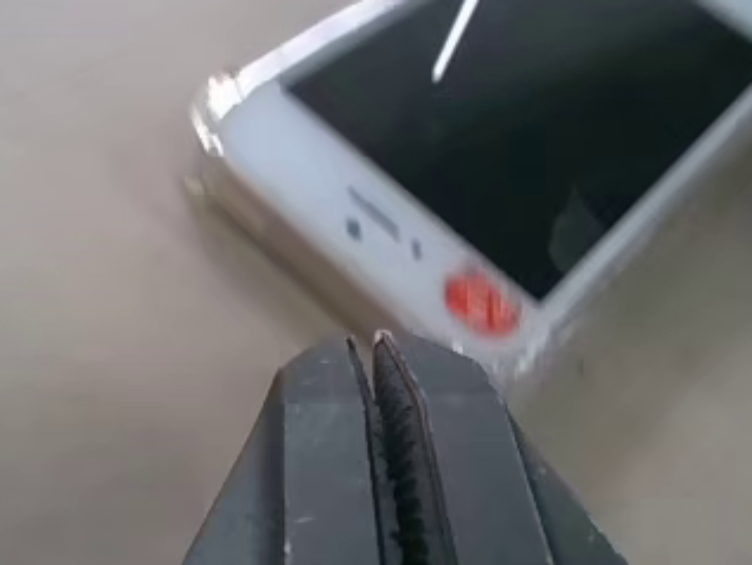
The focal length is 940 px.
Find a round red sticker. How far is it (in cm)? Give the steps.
Location: (494, 314)
Edges: (450, 281), (514, 329)
Apparent size = √((514 − 450)² + (329 − 281)²) = 80 px
Actual size ≈ 1.1 cm
Distance from the camera = focal length × actual size / apparent size = 940 × 1.1 / 80 = 12.9 cm
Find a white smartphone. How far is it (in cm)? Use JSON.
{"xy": [361, 167], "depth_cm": 14.3}
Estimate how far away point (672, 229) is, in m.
0.170
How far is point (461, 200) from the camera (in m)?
0.144
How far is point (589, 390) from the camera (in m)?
0.142
